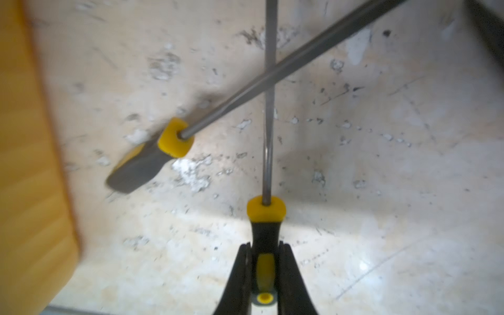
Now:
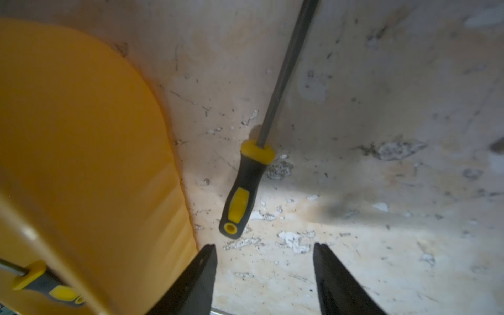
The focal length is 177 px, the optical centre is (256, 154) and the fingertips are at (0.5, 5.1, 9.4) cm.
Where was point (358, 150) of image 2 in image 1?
[241, 36]
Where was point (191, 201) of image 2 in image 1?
[59, 123]
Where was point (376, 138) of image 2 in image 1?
[256, 22]
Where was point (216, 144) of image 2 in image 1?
[88, 27]
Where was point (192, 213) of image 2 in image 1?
[61, 143]
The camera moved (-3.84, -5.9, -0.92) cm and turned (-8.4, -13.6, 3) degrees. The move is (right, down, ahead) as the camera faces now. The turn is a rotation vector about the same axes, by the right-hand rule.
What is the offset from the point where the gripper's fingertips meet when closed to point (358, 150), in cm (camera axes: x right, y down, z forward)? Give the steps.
Same point in image 1: (241, 36)
Lens distortion: small
Without the rotation = (241, 36) rotated by (8.4, 13.6, -3) degrees = (276, -7)
Shift in y = -7 - 150 = -157 px
Pixels from centre = -7 - 154 = -161 px
Depth = (focal length * move down - pixels from centre * move ahead) / shift = (177 * (-5.9) - (-161) * (-0.92)) / (-157) = (-1044.3 - 148.12) / (-157) = -1192.42 / (-157) = 7.6 cm
Right of the camera = (x - centre x) * depth / focal length = (358 - 256) * 7.6 / 177 = 4.4 cm
Down from the camera = (y - centre y) * depth / focal length = (150 - 154) * 7.6 / 177 = -0.2 cm
From the fingertips = (right, down, depth) - fingertips = (4.4, -0.2, 7.6) - (0.5, 5.1, 9.4) = (3.9, -5.3, -1.8) cm
Between the fingers? no
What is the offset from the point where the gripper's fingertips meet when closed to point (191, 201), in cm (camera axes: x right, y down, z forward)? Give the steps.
Same point in image 1: (59, 123)
Lens distortion: small
Without the rotation = (59, 123) rotated by (8.4, 13.6, -3) degrees = (129, 112)
Shift in y = 112 - 201 = -89 px
Pixels from centre = 112 - 154 = -42 px
Depth = (focal length * move down - pixels from centre * move ahead) / shift = (177 * (-5.9) - (-42) * (-0.92)) / (-89) = (-1044.3 - 38.64) / (-89) = -1082.94 / (-89) = 12.2 cm
Right of the camera ≈ -4.5 cm
Down from the camera ≈ 3.0 cm
From the fingertips = (right, down, depth) - fingertips = (-4.5, 3.0, 12.2) - (0.5, 5.1, 9.4) = (-5.0, -2.1, 2.8) cm
Between the fingers? no
